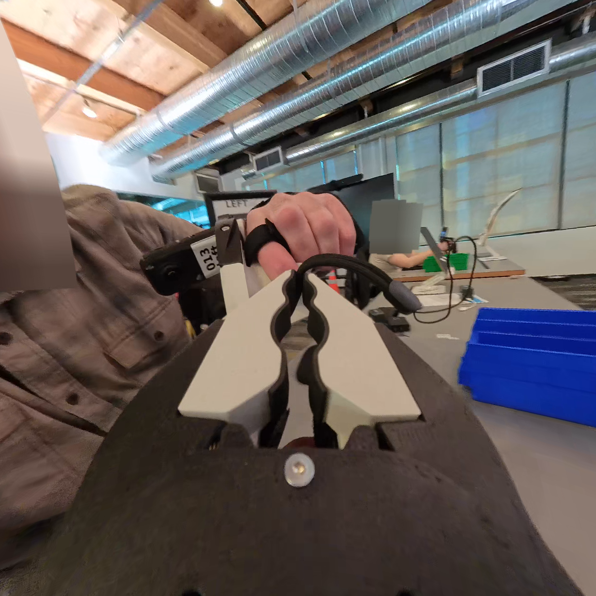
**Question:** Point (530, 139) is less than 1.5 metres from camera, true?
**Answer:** no

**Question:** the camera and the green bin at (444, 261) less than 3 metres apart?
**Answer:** yes

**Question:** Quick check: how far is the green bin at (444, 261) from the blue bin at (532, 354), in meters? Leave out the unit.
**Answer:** 1.15

